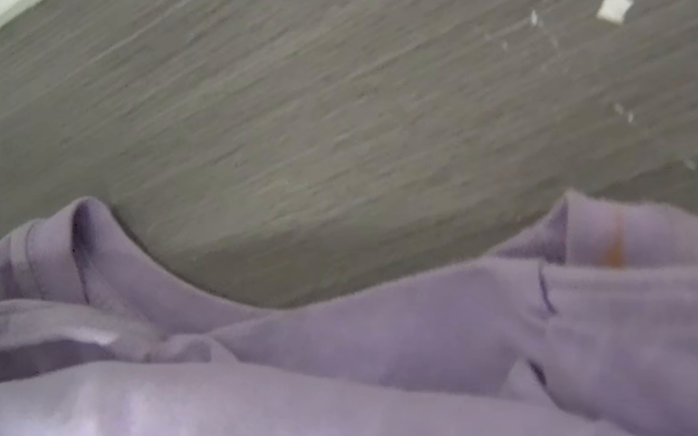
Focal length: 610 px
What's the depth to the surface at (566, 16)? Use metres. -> 0.144
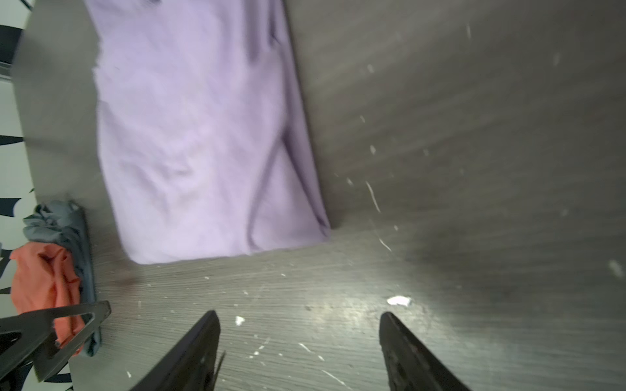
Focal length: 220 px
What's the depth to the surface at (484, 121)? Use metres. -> 0.099
